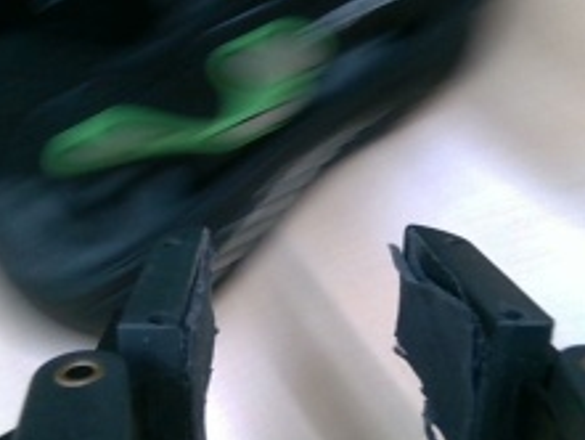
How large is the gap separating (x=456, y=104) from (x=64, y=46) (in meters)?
0.121

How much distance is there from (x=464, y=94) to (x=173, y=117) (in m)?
0.083

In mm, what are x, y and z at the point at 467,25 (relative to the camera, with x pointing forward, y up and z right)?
(172, 57, 51)

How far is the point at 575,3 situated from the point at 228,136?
0.111 m

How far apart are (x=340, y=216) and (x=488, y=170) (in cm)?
4.2

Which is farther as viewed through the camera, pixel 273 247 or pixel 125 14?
pixel 125 14

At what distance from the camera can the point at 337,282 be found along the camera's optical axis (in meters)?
0.152

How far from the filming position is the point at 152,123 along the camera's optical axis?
0.159 metres

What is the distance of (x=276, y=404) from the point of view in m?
0.141

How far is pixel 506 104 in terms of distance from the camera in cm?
16.6

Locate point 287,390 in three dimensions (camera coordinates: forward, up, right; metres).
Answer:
(0.142, -0.042, -0.001)

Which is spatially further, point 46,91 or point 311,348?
point 46,91

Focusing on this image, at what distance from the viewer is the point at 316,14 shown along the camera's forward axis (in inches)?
6.47

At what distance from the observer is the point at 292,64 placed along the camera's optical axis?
16.1 cm

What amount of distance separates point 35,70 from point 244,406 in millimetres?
120

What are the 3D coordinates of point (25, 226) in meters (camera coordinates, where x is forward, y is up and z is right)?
(0.158, -0.002, -0.075)

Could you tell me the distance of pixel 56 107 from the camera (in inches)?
6.57

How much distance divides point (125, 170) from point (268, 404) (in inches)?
2.92

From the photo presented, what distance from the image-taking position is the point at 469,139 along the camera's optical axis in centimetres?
16.3

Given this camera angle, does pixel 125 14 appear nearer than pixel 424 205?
No

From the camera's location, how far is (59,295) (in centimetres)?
14.9
